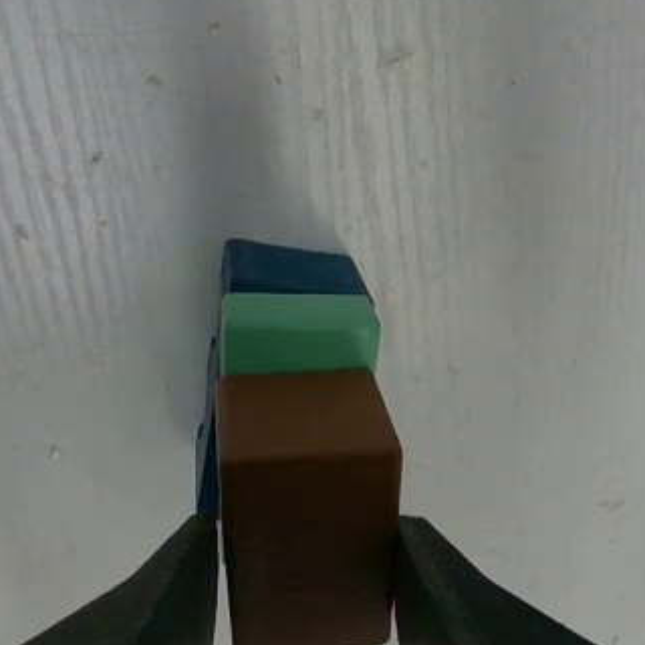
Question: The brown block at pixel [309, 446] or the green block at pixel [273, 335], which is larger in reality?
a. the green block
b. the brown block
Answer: b

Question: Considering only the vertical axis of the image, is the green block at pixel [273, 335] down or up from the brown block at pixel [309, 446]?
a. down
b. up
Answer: b

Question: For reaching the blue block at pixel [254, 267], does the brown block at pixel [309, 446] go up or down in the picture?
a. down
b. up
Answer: b

